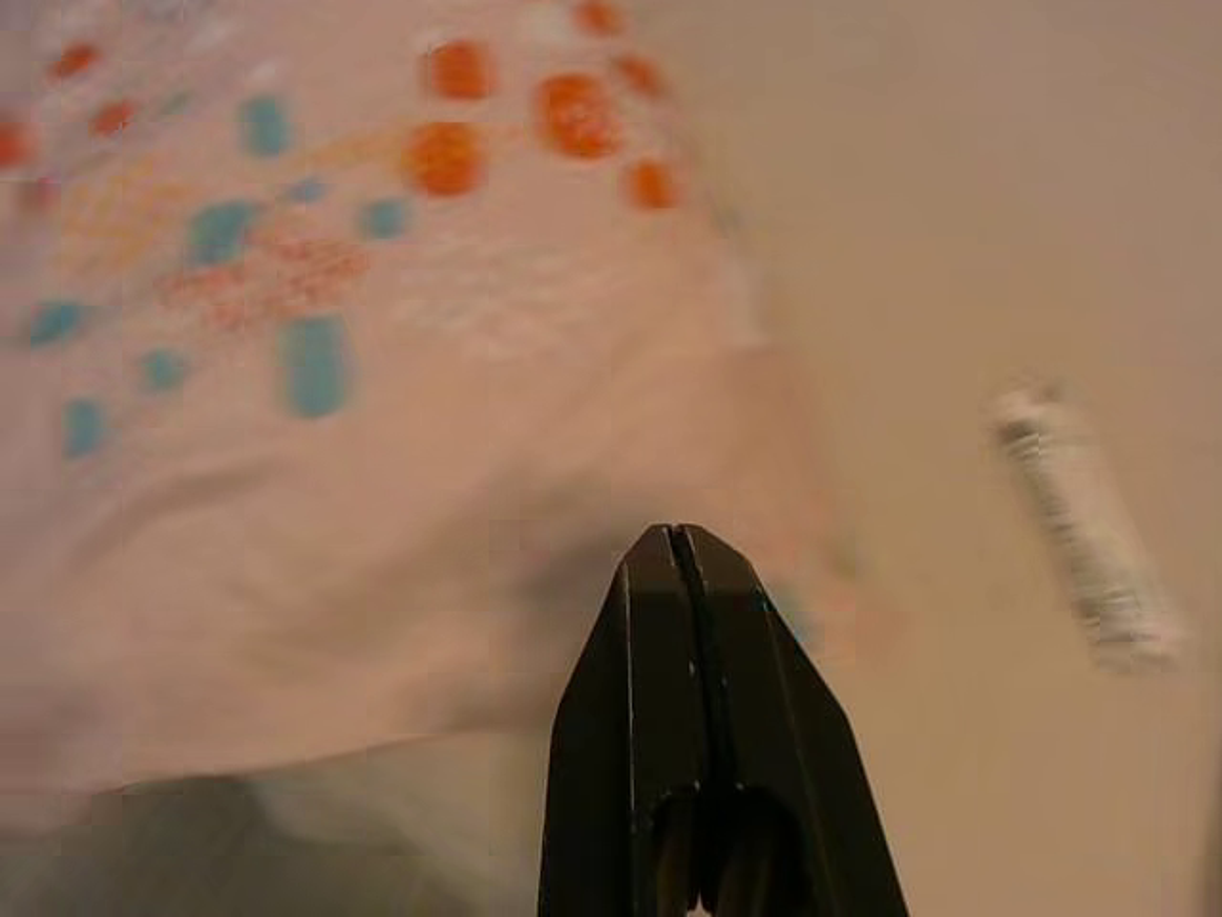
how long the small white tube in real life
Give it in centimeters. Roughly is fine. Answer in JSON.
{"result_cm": 15}

